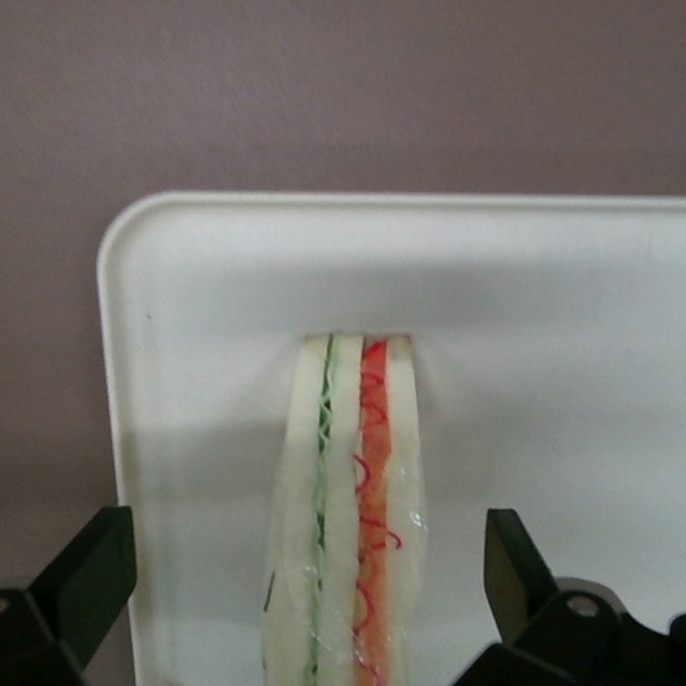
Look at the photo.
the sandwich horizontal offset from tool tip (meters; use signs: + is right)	0.008
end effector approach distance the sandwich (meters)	0.045
